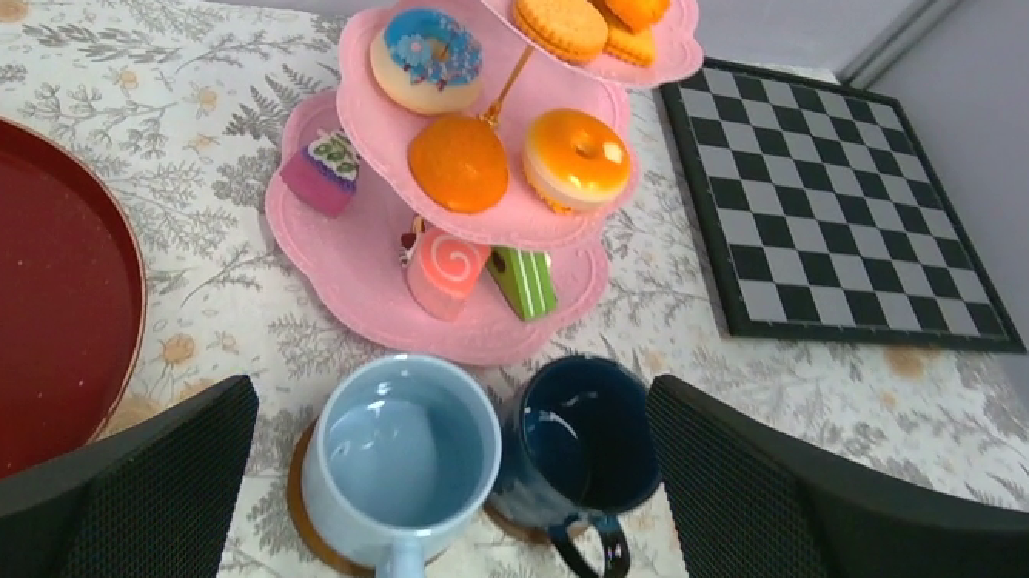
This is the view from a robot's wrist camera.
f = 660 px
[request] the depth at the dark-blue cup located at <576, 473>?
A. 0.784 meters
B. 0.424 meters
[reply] B
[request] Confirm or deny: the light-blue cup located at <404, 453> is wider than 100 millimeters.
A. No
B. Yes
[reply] A
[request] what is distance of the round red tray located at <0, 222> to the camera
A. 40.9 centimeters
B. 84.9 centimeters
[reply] A
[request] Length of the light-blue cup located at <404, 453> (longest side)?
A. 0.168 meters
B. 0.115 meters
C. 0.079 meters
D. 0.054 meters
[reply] B
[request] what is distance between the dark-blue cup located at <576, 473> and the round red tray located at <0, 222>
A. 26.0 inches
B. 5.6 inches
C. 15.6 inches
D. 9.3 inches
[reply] C
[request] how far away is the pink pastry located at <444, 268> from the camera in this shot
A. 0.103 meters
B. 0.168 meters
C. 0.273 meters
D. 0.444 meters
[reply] D
